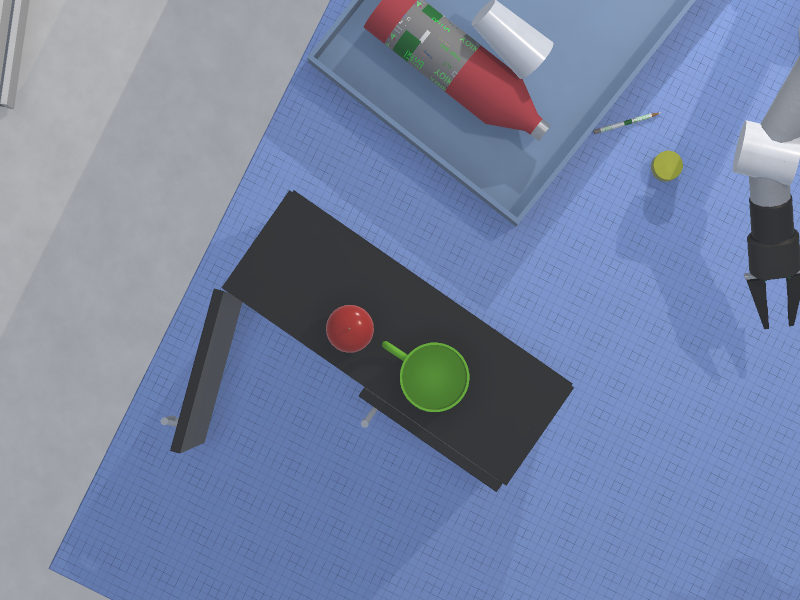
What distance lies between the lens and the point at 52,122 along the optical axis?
4836 mm

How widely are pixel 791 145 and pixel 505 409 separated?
543mm

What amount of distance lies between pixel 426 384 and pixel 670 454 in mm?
590

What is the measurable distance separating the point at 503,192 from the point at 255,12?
1056mm

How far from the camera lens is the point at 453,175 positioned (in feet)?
12.835

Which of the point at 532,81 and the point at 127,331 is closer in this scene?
the point at 532,81

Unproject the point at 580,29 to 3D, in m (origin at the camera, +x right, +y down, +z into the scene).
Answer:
(0.273, -0.409, 3.952)

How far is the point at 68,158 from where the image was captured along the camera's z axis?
4.835 meters

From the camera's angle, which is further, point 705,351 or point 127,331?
point 127,331

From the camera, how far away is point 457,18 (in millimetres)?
3952

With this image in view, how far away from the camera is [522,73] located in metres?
3.857

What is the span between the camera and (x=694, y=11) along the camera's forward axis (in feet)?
12.977

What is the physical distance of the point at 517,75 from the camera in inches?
152.50

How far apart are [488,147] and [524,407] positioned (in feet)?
1.911

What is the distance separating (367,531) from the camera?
3939mm

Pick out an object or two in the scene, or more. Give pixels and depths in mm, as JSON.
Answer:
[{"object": "cylinder", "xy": [666, 166], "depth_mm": 3907}, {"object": "mug", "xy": [432, 376], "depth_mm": 3501}]

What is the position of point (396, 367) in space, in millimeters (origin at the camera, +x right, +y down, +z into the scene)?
(-5, 91, 3505)
